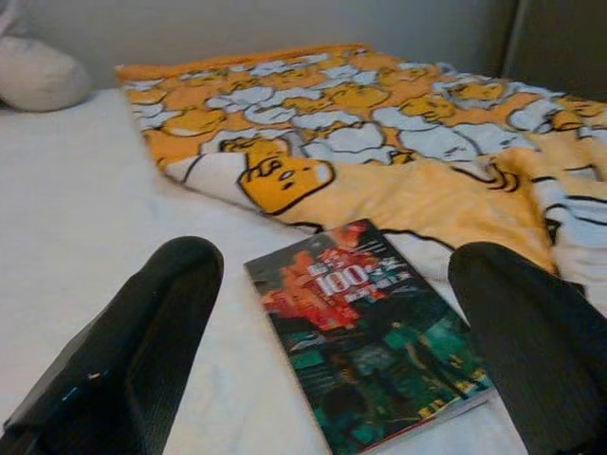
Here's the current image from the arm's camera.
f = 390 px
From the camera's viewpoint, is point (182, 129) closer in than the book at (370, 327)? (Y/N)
N.

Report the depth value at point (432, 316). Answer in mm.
300 mm.

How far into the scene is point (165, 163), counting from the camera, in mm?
541 mm.

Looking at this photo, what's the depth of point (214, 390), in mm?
272 mm.

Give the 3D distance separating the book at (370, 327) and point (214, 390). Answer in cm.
12.4 cm.

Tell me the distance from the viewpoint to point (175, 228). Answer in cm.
44.5 cm.

